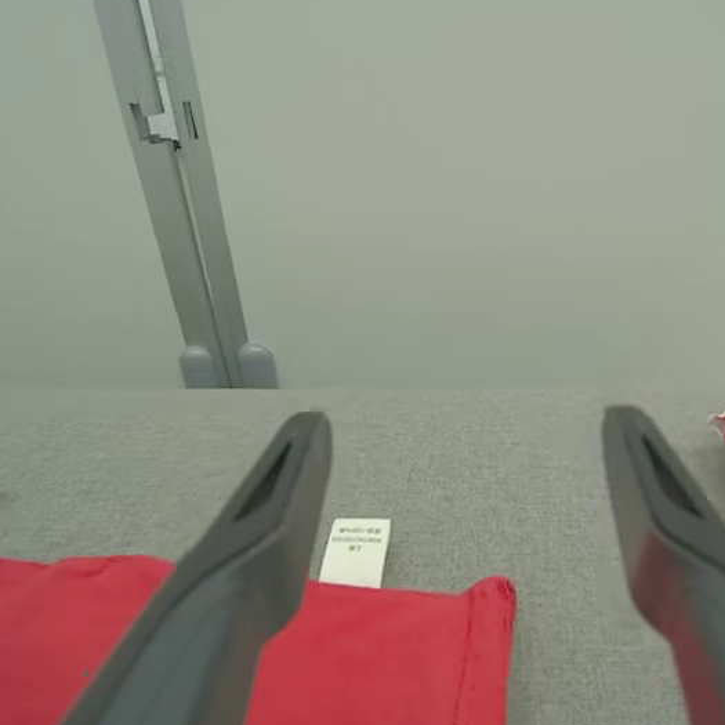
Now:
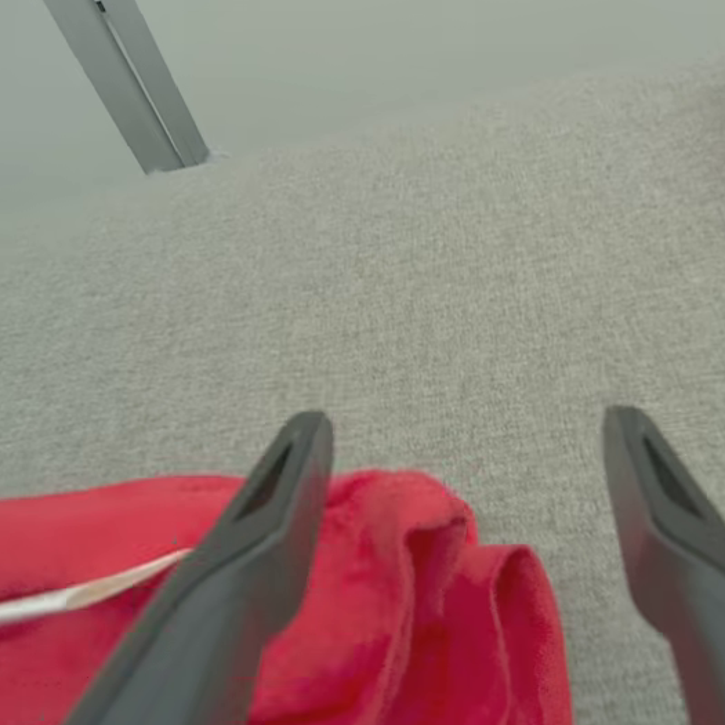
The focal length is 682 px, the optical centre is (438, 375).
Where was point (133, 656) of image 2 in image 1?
on the gripper
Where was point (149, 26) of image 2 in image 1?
[228, 238]
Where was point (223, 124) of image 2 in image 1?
[267, 324]
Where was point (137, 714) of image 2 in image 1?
on the gripper
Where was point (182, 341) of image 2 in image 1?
hidden
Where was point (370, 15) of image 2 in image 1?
[415, 269]
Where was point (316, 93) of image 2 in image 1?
[355, 316]
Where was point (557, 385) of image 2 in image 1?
[538, 721]
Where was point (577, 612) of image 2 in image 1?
out of view
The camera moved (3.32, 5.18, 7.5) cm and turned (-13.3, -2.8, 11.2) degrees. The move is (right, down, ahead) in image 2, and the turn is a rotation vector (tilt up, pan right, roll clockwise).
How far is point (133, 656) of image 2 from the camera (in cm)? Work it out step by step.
Same point in image 1: it moves with the camera, so can't triangulate
Depth by eye ~ 6.5 cm
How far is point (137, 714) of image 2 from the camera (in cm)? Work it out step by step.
Same point in image 1: it moves with the camera, so can't triangulate
Depth by eye ~ 6.0 cm
